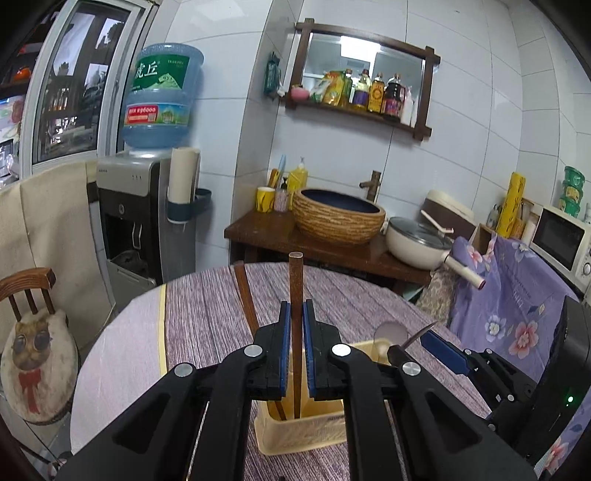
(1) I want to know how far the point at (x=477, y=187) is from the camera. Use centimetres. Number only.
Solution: 95.3
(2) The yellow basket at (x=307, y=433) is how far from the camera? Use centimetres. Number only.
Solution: 15.4
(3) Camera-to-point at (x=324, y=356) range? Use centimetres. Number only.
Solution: 7.7
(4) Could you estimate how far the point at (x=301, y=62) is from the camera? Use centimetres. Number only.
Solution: 86.4
